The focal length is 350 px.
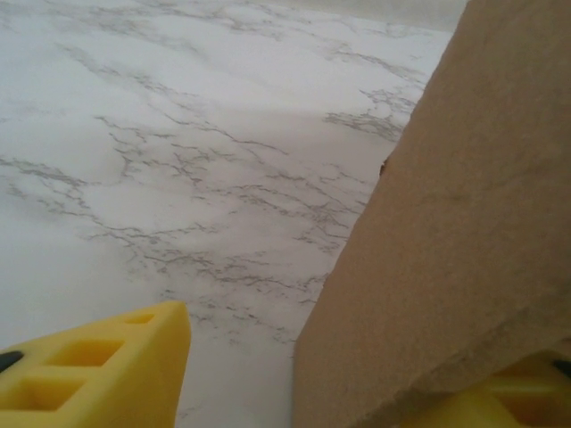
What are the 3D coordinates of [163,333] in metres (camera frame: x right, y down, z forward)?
(-0.027, 0.027, 0.077)

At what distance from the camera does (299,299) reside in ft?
0.574

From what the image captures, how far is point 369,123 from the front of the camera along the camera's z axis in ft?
0.879

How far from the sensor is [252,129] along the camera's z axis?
0.782 ft

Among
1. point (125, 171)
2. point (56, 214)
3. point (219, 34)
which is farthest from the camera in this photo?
point (219, 34)

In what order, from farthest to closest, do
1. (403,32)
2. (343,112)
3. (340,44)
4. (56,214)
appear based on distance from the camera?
(403,32) > (340,44) > (343,112) > (56,214)

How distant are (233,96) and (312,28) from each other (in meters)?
0.139

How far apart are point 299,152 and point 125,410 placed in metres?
0.193

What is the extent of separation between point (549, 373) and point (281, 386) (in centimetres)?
11.2

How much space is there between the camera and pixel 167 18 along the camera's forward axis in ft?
0.979

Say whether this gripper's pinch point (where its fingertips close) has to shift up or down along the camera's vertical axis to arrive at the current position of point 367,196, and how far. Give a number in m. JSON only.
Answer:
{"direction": "up", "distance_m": 0.040}

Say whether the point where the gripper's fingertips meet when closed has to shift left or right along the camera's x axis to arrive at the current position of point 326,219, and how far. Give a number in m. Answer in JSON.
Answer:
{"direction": "right", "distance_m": 0.024}

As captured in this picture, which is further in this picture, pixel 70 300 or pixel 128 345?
pixel 70 300

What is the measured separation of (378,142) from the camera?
10.13 inches

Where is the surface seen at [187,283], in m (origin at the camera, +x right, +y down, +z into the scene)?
(-0.047, 0.035, 0.168)

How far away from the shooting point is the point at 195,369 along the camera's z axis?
14.8 centimetres

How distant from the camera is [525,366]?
0.062 m

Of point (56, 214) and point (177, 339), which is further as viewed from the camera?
point (56, 214)

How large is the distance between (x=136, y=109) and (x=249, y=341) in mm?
167

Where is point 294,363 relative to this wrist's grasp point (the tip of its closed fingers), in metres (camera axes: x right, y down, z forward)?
(0.004, 0.037, 0.059)

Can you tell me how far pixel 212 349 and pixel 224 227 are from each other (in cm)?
6.4

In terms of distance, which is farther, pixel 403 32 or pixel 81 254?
pixel 403 32

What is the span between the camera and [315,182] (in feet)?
0.729

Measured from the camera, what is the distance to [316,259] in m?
0.190

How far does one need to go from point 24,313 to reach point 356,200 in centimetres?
18.0

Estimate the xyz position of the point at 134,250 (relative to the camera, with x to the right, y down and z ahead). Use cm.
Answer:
(-7.5, 1.9, 17.3)

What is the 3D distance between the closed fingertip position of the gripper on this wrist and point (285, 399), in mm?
72
